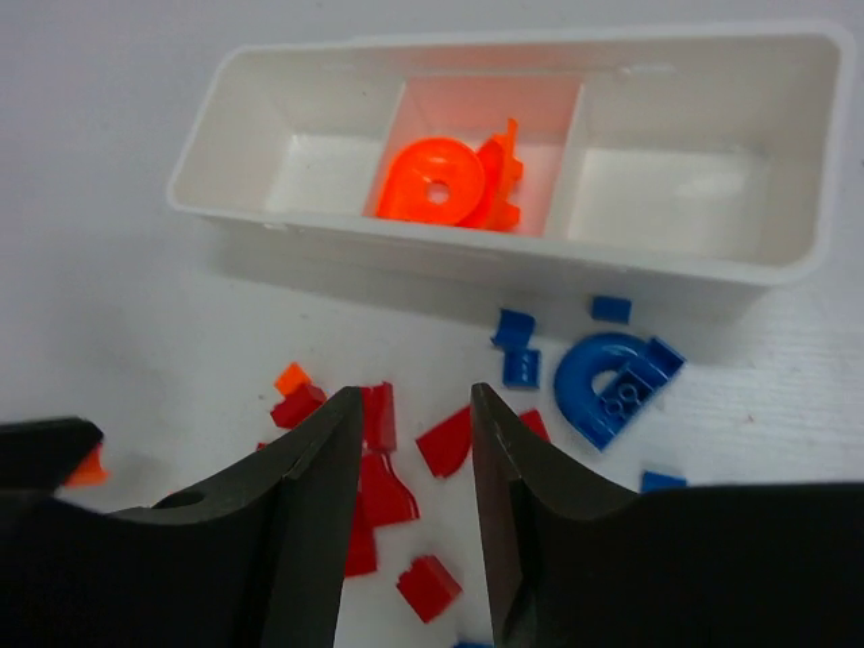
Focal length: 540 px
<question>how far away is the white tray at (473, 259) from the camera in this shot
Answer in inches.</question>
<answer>8.6 inches</answer>
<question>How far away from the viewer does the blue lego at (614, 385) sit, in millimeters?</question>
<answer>209 millimeters</answer>
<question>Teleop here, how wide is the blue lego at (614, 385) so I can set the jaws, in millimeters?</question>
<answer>46 millimeters</answer>
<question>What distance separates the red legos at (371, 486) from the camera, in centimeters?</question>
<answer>23.2 centimeters</answer>
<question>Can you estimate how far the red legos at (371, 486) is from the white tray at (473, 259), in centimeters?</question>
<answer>10.7 centimeters</answer>
